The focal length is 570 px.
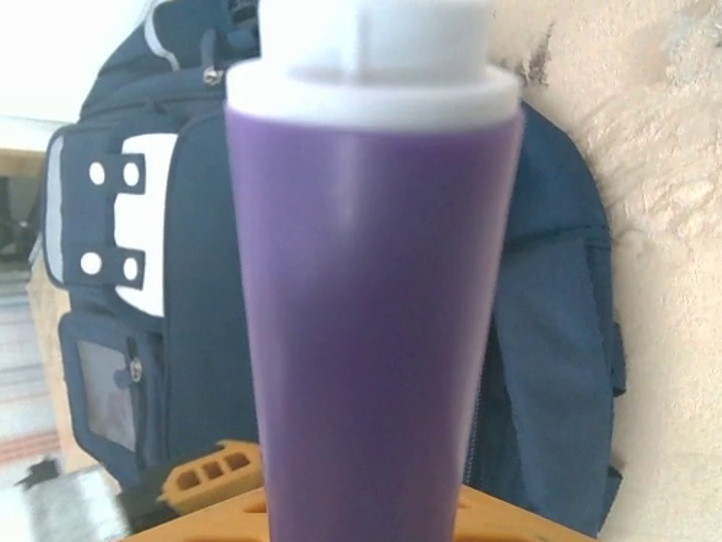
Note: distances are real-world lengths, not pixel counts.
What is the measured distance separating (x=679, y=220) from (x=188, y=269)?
9.33 inches

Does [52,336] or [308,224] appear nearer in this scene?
[308,224]

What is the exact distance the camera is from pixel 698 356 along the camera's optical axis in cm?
20.3

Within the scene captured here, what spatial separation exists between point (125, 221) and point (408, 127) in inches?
14.32

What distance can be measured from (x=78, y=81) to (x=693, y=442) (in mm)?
703

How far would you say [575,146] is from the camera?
0.754ft

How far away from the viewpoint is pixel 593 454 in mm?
200

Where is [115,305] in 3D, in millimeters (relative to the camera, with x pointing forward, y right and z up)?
(385, -168, -24)

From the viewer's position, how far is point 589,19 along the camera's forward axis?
0.227 m

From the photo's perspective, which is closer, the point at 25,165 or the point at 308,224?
the point at 308,224

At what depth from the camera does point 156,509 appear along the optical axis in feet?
0.755

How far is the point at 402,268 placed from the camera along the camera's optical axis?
0.039 meters

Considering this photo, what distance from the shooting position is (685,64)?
20.3 cm

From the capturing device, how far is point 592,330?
201 mm

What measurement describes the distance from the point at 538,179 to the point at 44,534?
0.200 m

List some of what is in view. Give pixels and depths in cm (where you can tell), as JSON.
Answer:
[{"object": "student bag", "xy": [547, 328]}, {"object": "purple tube", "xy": [374, 314], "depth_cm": 4.0}]

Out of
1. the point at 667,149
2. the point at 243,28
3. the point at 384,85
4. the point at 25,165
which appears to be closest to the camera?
the point at 384,85

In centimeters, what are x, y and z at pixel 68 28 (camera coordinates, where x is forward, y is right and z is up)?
(59.0, -30.1, 25.0)
